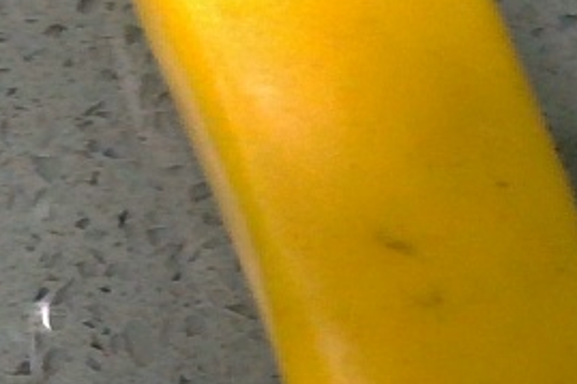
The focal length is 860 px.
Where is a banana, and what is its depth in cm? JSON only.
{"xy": [318, 28], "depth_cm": 8.0}
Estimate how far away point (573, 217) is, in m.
0.08
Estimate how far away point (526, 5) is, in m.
0.12
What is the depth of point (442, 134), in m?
0.08
